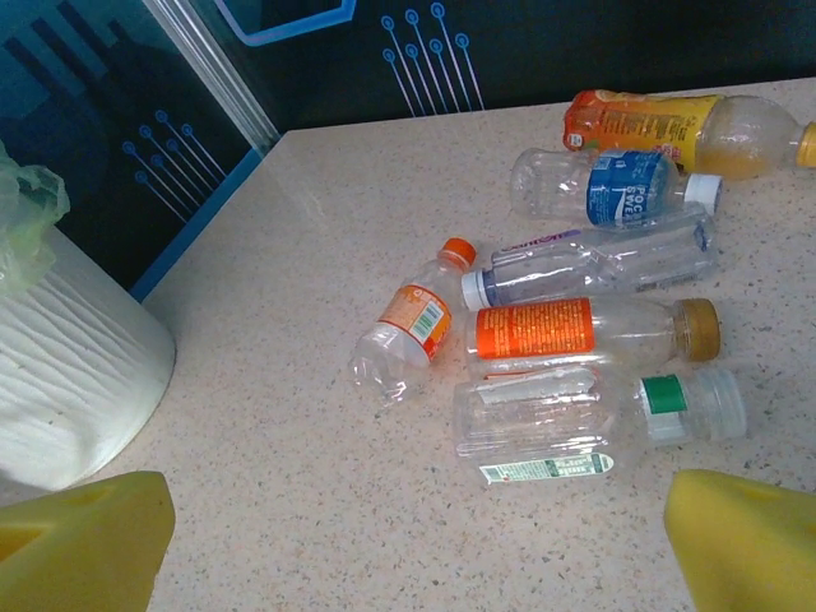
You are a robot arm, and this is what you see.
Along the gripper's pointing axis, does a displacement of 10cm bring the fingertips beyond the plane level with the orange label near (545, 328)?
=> no
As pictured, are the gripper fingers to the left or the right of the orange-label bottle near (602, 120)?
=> left
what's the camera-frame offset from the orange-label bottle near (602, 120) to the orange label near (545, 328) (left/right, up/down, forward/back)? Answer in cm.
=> left: 8.3cm, down: 18.0cm, back: 11.6cm
